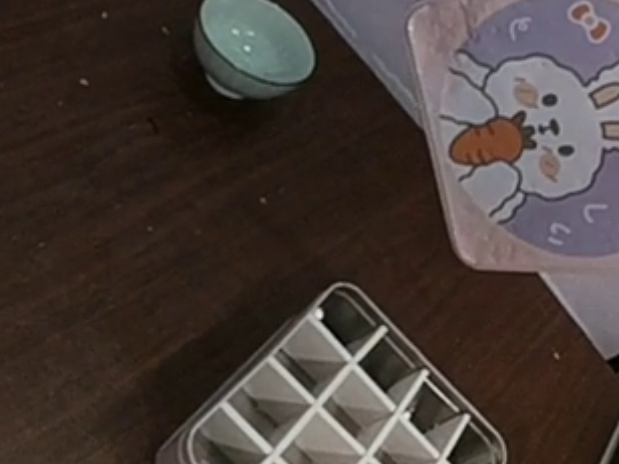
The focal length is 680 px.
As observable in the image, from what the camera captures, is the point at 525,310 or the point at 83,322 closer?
the point at 83,322

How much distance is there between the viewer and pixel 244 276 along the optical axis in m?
0.496

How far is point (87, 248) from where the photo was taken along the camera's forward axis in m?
0.439

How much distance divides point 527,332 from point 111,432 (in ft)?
1.364

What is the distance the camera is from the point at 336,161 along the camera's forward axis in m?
0.618

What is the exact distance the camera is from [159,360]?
42.5 cm

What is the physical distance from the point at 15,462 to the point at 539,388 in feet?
1.509

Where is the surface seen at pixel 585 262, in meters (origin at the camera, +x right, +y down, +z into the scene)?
(0.167, 0.019, 0.386)

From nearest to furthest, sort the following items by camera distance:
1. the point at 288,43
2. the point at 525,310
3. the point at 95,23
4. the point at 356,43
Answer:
the point at 95,23, the point at 288,43, the point at 525,310, the point at 356,43

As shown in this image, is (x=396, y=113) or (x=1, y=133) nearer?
(x=1, y=133)

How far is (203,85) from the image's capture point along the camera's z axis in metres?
0.578

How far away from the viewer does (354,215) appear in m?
0.592

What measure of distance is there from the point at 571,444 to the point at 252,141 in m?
0.405

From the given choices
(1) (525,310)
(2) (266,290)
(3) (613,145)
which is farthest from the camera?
(1) (525,310)

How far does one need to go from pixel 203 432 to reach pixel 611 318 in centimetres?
54.1

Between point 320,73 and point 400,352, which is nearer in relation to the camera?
point 400,352

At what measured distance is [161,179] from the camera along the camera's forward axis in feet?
1.643

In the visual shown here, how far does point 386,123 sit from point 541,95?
1.098 ft

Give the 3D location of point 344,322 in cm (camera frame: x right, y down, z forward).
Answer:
(2.5, 6.5, 48.7)

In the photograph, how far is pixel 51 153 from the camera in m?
0.460

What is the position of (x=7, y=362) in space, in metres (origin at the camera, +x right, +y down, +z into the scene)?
(-0.179, 0.078, 0.370)

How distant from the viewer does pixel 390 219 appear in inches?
24.26

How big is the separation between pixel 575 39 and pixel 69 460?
1.211 ft
